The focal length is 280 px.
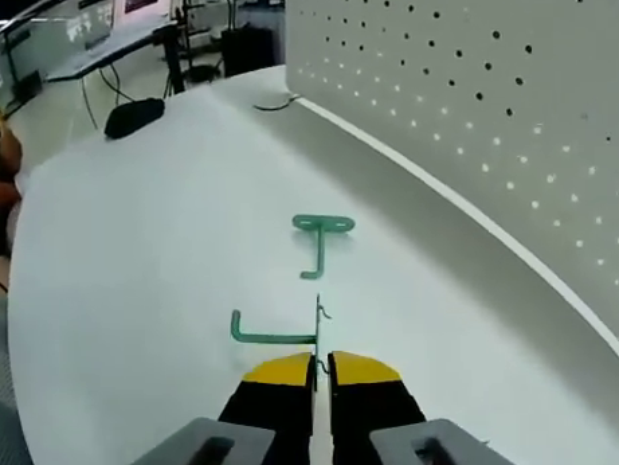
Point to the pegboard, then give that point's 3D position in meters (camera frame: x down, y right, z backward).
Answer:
(532, 92), at (-0.093, 0.149, -0.129)

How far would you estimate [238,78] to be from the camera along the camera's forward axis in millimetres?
442

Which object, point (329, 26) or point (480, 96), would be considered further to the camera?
point (329, 26)

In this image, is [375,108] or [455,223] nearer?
[455,223]

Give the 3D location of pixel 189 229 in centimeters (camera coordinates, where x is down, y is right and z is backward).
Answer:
(-0.2, -9.7, -21.6)

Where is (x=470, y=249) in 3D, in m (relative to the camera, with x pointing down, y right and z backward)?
(0.015, 0.130, -0.203)

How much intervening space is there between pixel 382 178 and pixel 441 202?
0.197 feet

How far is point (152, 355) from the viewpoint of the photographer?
14.8 centimetres

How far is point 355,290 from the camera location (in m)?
0.18

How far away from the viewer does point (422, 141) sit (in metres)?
0.24

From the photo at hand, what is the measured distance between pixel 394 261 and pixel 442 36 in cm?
17.9

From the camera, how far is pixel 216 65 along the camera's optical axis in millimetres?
2844

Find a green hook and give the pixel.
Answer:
[274, 339]

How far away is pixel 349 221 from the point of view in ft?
0.66

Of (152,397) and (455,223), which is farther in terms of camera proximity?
(455,223)

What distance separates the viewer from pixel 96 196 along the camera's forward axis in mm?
244

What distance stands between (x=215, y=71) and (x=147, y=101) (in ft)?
9.51

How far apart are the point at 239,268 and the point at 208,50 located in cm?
440.5

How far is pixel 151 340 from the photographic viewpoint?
155 mm
